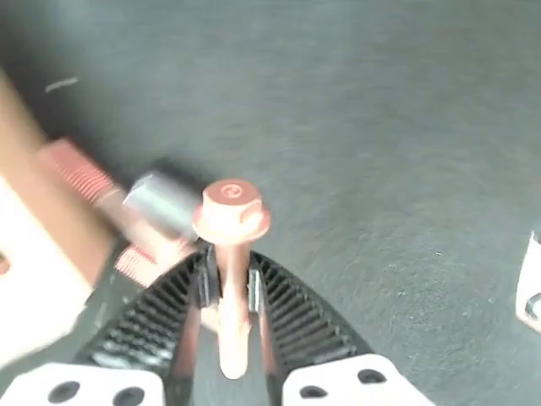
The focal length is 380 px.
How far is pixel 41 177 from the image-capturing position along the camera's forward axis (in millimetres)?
143

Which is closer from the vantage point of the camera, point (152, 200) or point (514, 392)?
point (152, 200)

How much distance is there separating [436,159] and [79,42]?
150 millimetres

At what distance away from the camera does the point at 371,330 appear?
21.7cm

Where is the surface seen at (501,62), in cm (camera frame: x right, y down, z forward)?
(9.5, -5.3, 15.2)

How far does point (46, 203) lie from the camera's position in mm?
137

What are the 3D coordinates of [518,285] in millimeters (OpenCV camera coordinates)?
(141, 49, 211)

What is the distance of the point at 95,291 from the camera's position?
0.631ft

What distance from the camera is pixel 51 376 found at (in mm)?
72

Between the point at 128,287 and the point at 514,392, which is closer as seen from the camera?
the point at 128,287

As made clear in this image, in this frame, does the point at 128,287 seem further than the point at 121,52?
Yes

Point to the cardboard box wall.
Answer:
(21, 254)

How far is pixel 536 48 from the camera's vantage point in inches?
5.93

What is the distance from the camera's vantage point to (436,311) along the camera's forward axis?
0.215 m

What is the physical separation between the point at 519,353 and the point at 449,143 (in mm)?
162

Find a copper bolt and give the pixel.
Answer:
(229, 213)

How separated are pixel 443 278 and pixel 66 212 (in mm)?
183

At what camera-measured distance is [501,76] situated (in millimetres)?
155

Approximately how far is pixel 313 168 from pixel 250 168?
27 millimetres
